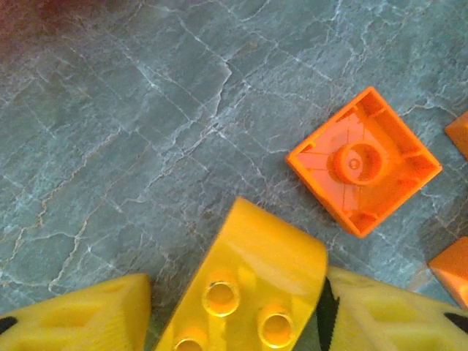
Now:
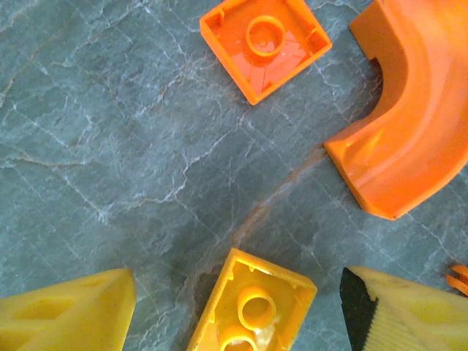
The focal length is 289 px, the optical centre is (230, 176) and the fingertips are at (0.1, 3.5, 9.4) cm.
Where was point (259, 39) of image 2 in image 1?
[351, 160]
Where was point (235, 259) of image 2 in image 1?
out of view
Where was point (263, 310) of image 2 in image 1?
out of view
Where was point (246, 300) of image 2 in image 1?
out of view
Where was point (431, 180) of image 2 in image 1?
out of view
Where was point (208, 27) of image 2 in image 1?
[298, 161]
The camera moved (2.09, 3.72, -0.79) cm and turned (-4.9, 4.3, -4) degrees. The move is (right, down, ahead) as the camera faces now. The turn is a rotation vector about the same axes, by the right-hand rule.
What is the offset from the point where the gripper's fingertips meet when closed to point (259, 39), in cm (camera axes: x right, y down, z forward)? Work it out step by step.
Match in image 1: (351, 160)
Lens distortion: small
Without the rotation = (351, 160) rotated by (4.9, -4.3, 4) degrees = (329, 143)
Shift in y = 143 − 39 = 104 px
Pixels from centre = 143 − 176 = -33 px
Depth = (focal length × move down − pixels from centre × move ahead) / shift = (289 × 3.72 − (-33) × (-0.79)) / 104 = (1075.08 − 26.07) / 104 = 1049.01 / 104 = 10.1 cm
Right of the camera = (x − centre x) × depth / focal length = (259 − 230) × 10.1 / 289 = 1.0 cm
Down from the camera = (y − centre y) × depth / focal length = (39 − 176) × 10.1 / 289 = -4.8 cm
Offset = (right, down, depth) − fingertips = (1.0, -4.8, 10.1) − (0.1, 3.5, 9.4) = (0.9, -8.3, 0.7) cm
Would the fingertips close on that exact spot? no
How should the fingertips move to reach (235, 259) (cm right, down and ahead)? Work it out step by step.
Match in image 1: out of view, so can't triangulate
Depth ≈ 9.6 cm
Right of the camera = (x − centre x) × depth / focal length = (235 − 230) × 9.6 / 289 = 0.2 cm
Down from the camera = (y − centre y) × depth / focal length = (259 − 176) × 9.6 / 289 = 2.8 cm
Offset = (right, down, depth) − fingertips = (0.2, 2.8, 9.6) − (0.1, 3.5, 9.4) = (0.1, -0.7, 0.2) cm
Would the fingertips close on that exact spot? maybe
